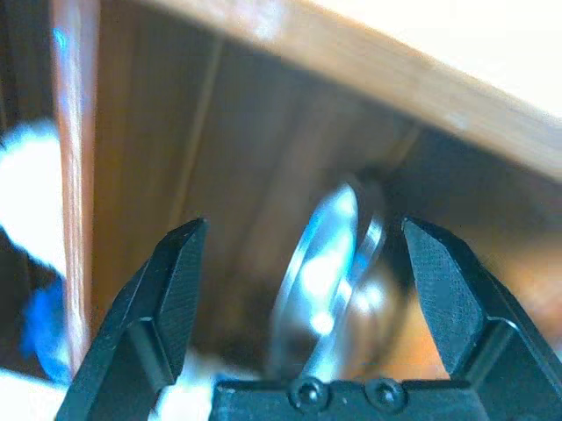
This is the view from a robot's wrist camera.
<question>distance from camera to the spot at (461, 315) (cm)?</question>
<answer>8.0</answer>
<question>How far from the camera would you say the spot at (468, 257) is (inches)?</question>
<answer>3.4</answer>
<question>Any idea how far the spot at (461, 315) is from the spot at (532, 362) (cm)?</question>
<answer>1.7</answer>
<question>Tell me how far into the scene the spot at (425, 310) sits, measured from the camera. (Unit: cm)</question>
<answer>10.1</answer>
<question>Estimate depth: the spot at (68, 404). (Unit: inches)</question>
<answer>2.4</answer>
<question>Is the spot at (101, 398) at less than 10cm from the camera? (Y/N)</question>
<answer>Y.</answer>
